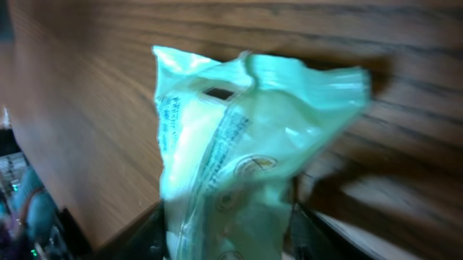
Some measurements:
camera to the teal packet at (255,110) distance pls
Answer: Around 7.0 centimeters.
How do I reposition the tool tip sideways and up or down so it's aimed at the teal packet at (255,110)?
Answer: Right by 0.8 centimeters, up by 4.7 centimeters.
